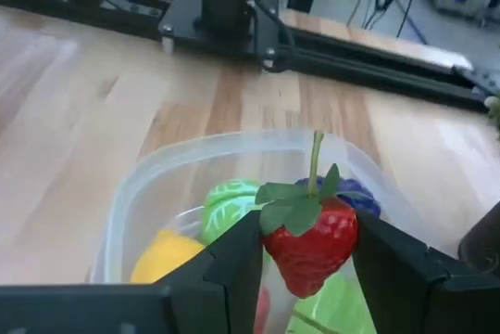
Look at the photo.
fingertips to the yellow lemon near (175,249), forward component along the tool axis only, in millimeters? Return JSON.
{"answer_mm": 22}
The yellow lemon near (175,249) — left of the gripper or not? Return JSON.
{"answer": true}
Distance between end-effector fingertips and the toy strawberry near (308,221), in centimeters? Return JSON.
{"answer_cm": 2.0}
